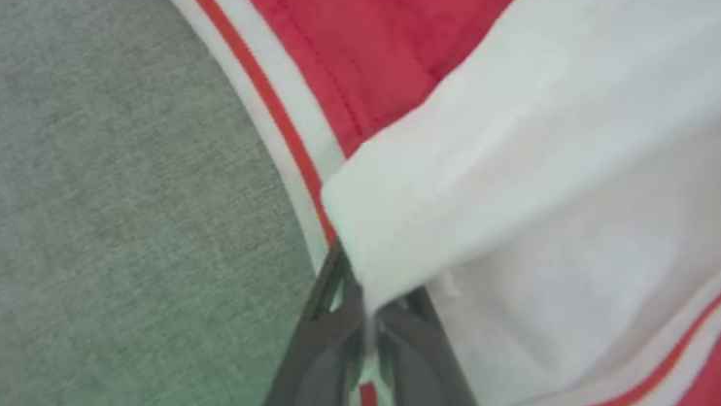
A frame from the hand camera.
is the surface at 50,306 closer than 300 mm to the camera Yes.
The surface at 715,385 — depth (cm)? About 10.6 cm.
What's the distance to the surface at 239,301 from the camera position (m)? About 0.116 m.
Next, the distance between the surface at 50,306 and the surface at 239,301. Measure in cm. About 4.8 cm.
